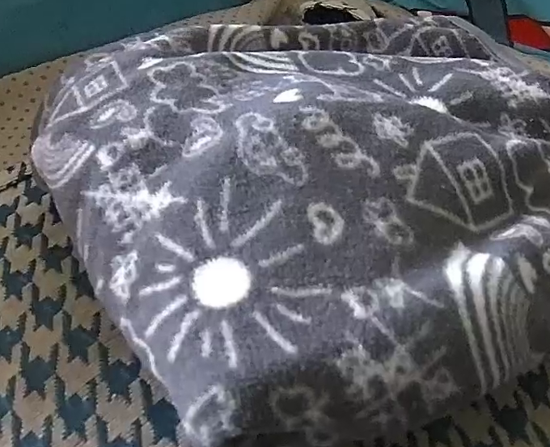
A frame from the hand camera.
Question: i need the depth for the spot at column 191, row 35
[centimeters] Format: JSON
Answer: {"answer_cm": 27.3}

Question: Report the depth value at the spot at column 50, row 76. [centimeters] Format: JSON
Answer: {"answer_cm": 37.1}

Question: how far away is the spot at column 277, row 205 from the camera in this shot
[centimeters] Format: JSON
Answer: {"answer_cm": 18.6}

Question: Nearer to camera: the spot at column 56, row 66, or the spot at column 71, row 319? Format: JSON
Answer: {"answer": "spot at column 71, row 319"}

Question: What distance separates the spot at column 236, row 57 from the camera? [centimeters] Format: JSON
Answer: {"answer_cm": 26.4}

